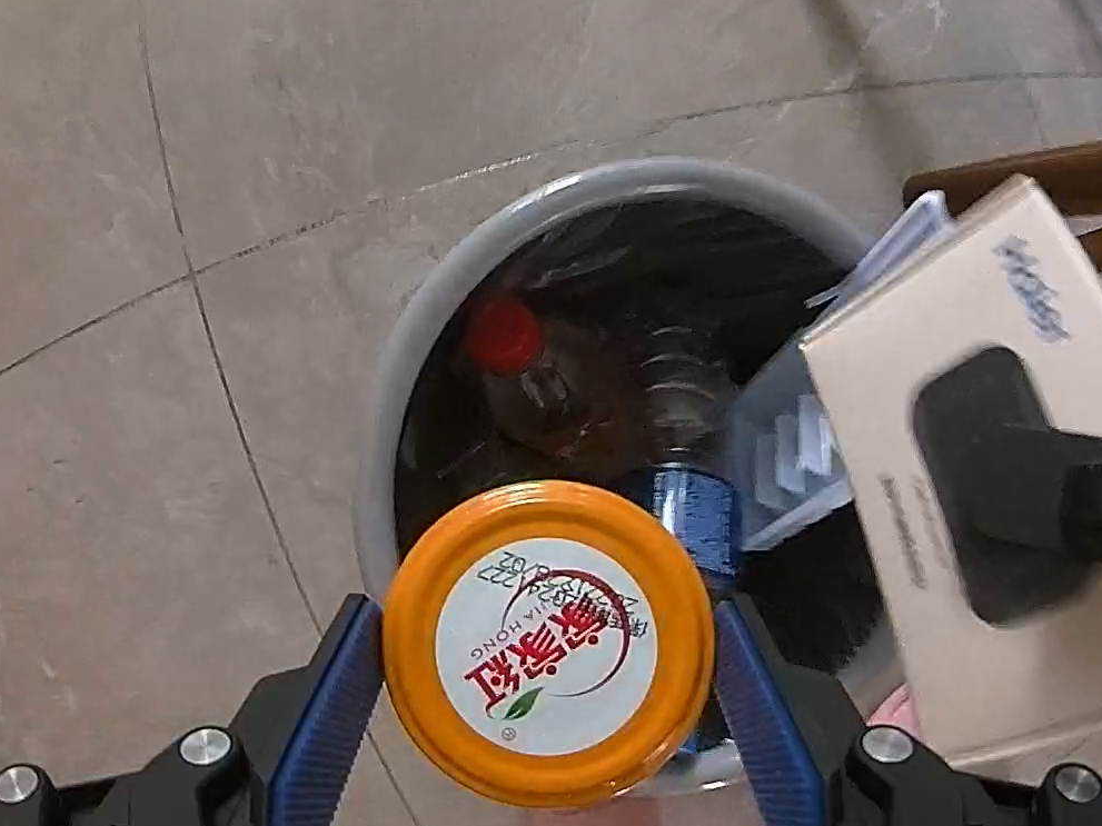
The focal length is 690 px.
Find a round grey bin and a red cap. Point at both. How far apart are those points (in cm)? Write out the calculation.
Round grey bin: pixel (634, 181), depth ≈ 21.6 cm
Red cap: pixel (504, 337), depth ≈ 26.6 cm
Offset across the image ≈ 6.5 cm
Depth offset = 26.6 - 21.6 = 5.0 cm
Total distance = √(offset across the image² + depth offset²) = √(6.5² + 5.0²) = 8.2 cm
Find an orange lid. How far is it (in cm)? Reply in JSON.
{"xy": [517, 678], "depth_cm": 11.1}
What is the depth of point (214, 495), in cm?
42.6
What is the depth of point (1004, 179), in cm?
36.8
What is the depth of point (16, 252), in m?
0.379
